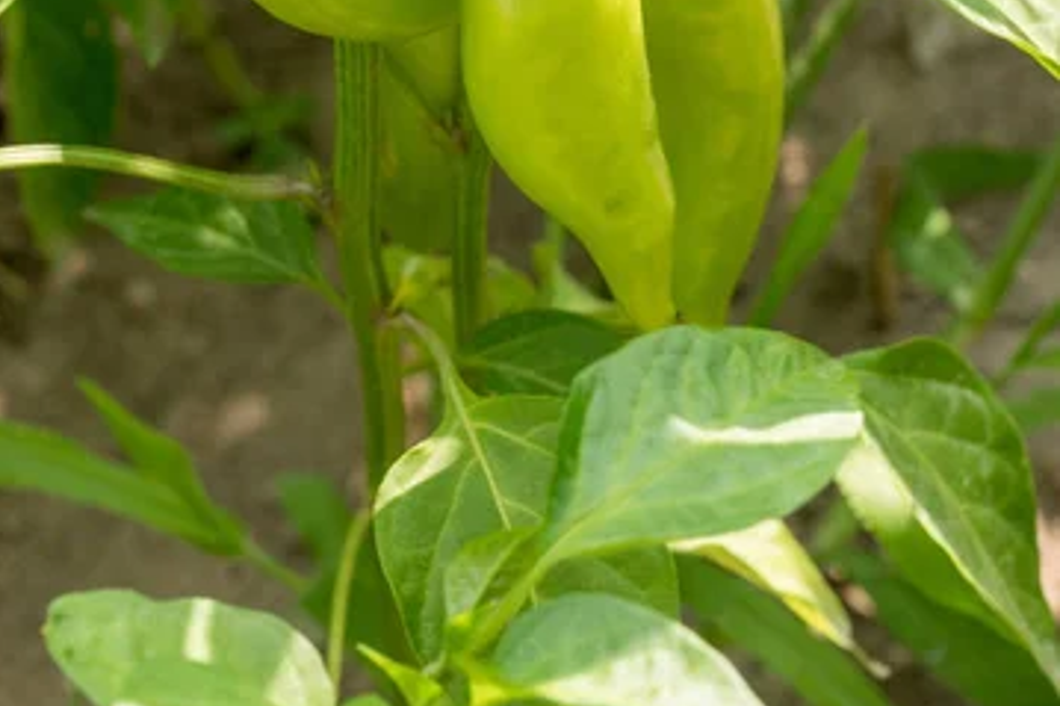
(1) Estimate the real-world distance between the pepper fruit at (547, 10) and the thick green stem at (364, 255). (in m) Round it. Answer in JSON.
Solution: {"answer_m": 0.11}
(2) How far back from the lens is the thick green stem at (364, 255) in m? Round it. Answer in JSON.
Solution: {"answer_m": 0.69}
(3) Who's closer to the camera, the point at (81, 536) or the point at (680, 350)? Answer in JSON.
Solution: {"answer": "point at (680, 350)"}
(4) depth from camera for the pepper fruit at (547, 10)
(in m) Round it. Answer in JSON.
Solution: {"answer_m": 0.60}
(5) Roughly how far is the point at (680, 350) from the point at (81, 536) in the actual scene in m? Round it. Answer in JSON.
Solution: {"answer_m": 0.44}
